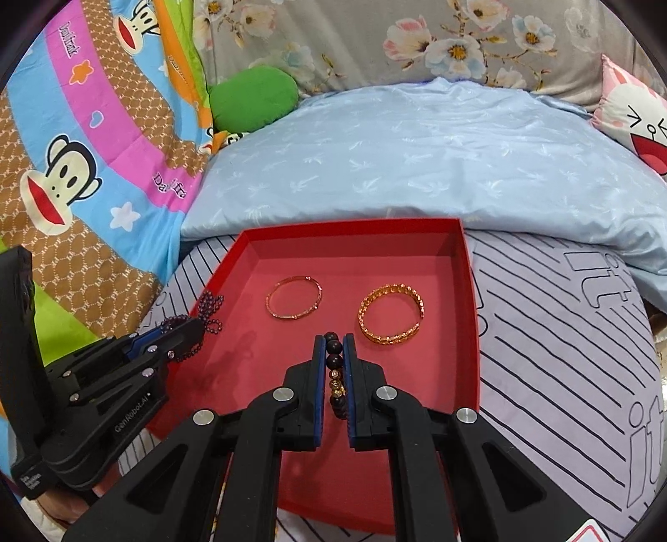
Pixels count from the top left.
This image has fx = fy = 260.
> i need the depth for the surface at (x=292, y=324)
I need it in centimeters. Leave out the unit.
24.1
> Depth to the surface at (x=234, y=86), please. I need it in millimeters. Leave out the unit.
687
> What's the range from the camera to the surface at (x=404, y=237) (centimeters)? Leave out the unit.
24.3
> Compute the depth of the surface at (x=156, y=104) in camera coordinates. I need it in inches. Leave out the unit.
16.4
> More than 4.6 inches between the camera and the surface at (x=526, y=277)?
yes
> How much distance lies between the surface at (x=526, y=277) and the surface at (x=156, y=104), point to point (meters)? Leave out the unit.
0.800
